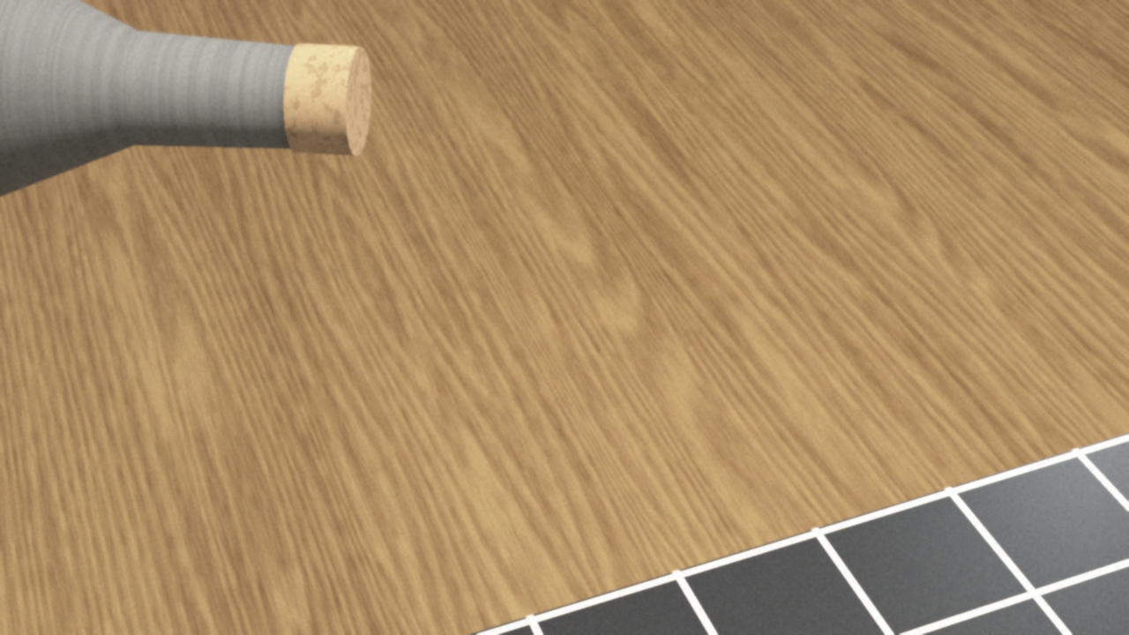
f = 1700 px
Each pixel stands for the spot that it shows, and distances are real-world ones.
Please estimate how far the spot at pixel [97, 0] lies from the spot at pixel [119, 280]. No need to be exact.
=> 3 ft
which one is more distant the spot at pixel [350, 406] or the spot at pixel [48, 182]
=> the spot at pixel [48, 182]
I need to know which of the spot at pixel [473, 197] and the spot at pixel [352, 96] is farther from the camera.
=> the spot at pixel [473, 197]
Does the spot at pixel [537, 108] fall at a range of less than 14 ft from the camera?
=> yes
